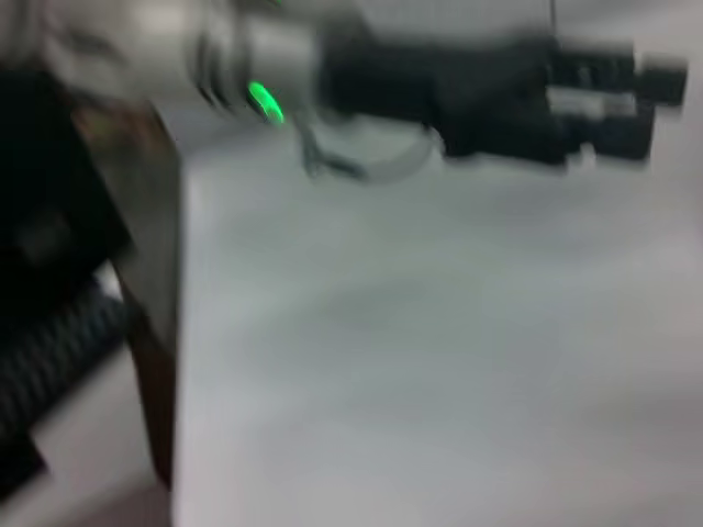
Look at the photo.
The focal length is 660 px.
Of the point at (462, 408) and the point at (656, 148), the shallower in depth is the point at (462, 408).
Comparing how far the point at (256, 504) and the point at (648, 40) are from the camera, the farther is the point at (648, 40).
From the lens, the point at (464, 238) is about 45.9 cm away.
